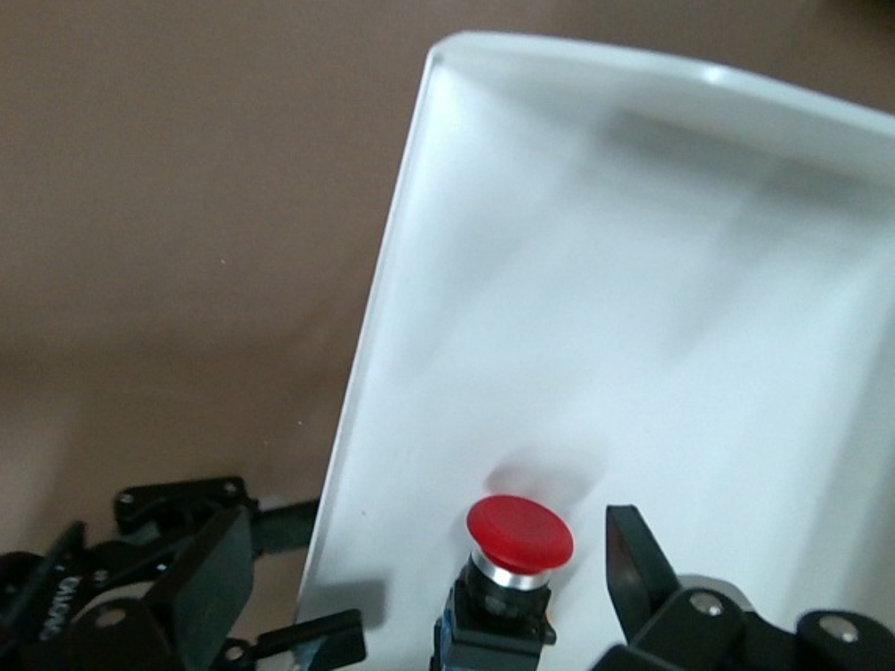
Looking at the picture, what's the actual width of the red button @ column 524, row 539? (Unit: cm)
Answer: Just about 3.7 cm.
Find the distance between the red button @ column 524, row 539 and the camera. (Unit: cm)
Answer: Roughly 20.6 cm.
